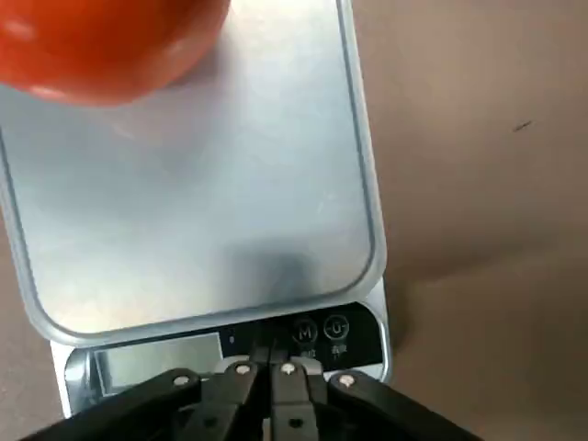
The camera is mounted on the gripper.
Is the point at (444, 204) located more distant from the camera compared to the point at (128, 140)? Yes.
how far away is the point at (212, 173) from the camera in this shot 5.5 inches.
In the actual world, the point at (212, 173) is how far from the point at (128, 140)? 1.4 inches.
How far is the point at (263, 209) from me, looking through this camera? 5.6 inches.
